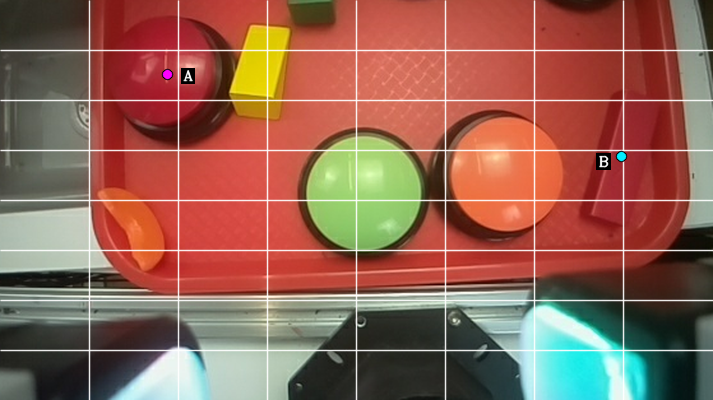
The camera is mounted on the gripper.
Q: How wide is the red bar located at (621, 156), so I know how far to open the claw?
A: Roughly 4.0 centimeters
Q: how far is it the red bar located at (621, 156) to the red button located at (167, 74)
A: Roughly 34.8 centimeters
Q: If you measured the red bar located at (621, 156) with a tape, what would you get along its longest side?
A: Roughly 10.8 centimeters
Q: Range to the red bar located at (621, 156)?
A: Roughly 32.3 centimeters
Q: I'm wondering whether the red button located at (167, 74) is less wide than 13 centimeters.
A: Yes
